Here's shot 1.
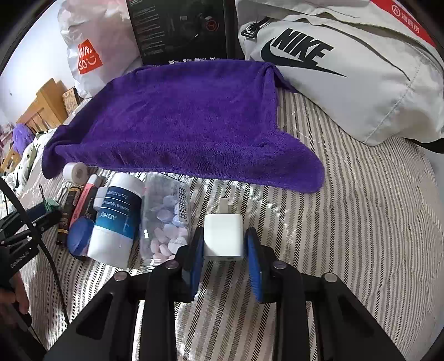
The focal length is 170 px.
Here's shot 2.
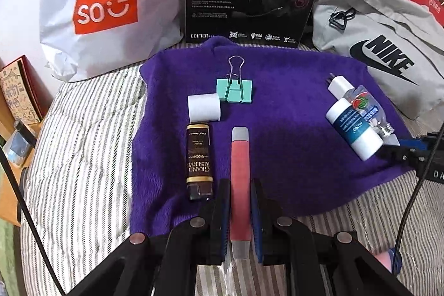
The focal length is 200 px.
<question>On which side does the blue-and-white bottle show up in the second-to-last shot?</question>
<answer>Left.</answer>
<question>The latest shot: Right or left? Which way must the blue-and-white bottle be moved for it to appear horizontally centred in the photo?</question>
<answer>Left.</answer>
